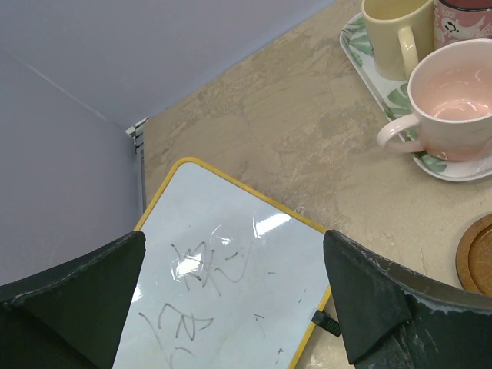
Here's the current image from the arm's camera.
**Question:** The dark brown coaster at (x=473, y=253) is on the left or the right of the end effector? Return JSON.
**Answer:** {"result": "right"}

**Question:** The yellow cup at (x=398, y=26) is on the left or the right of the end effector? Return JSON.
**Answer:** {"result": "right"}

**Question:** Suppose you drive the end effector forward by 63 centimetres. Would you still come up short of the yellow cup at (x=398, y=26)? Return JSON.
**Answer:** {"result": false}

